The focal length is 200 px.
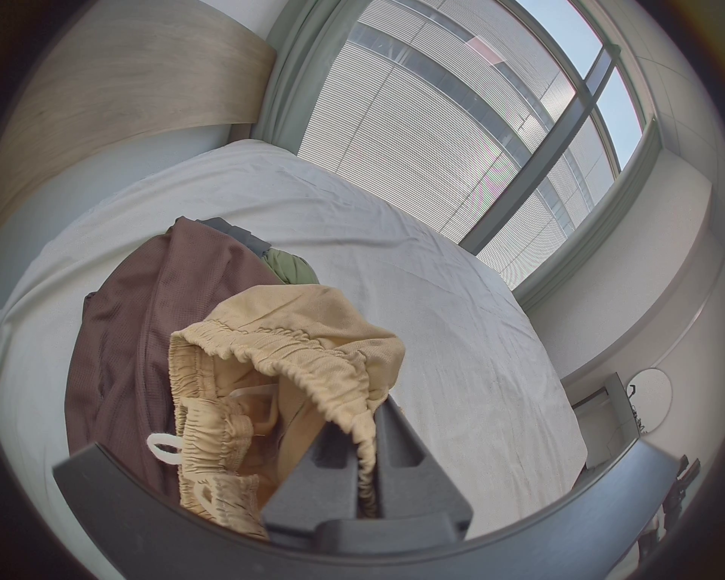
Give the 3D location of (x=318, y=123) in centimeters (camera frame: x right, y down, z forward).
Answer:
(-23.9, -90.7, 84.7)

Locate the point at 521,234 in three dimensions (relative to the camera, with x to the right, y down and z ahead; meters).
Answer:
(1.237, -0.436, 1.224)

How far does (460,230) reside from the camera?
1.348 metres

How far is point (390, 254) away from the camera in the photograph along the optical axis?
0.579 m

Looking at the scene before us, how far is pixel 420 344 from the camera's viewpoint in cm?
38.7

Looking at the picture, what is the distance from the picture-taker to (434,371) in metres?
0.355

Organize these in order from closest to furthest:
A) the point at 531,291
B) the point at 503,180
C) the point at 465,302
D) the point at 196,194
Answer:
the point at 196,194, the point at 465,302, the point at 503,180, the point at 531,291

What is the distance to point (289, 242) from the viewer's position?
38.8 centimetres

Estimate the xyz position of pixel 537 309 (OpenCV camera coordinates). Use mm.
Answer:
(1741, 192, 1525)

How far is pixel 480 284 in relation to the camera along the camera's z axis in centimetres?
89.6

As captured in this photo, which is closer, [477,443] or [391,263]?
[477,443]

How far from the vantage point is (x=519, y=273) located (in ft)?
4.795

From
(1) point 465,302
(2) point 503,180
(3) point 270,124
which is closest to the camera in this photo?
(1) point 465,302

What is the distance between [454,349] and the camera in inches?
17.05

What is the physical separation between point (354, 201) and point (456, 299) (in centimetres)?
54.8

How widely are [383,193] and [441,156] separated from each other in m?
0.429

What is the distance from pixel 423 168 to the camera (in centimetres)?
104.5

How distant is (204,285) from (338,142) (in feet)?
3.645

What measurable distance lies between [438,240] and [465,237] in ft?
1.801

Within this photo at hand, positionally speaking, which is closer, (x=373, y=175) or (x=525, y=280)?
(x=373, y=175)

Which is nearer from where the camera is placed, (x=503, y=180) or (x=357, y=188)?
(x=357, y=188)

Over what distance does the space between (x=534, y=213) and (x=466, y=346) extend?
1394 mm

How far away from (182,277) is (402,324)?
0.376m
